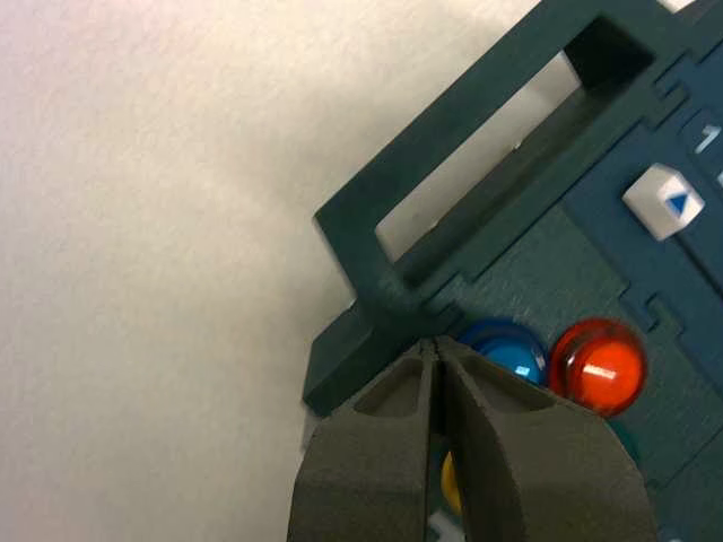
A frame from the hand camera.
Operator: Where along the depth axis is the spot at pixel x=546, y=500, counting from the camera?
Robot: about 7 centimetres
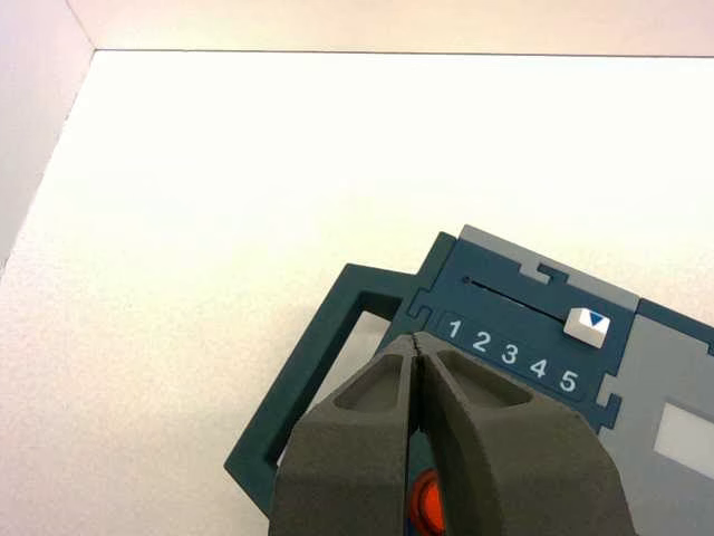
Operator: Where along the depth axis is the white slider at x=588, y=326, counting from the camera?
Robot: about 22 centimetres
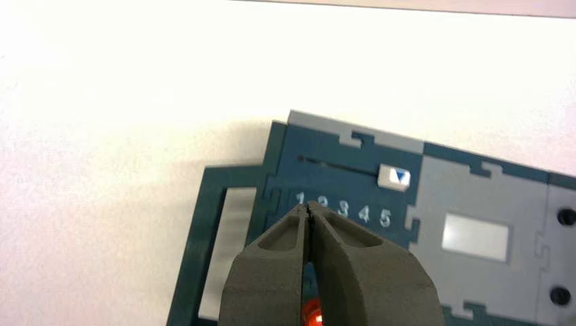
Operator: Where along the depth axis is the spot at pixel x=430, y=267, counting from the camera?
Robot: about 21 centimetres
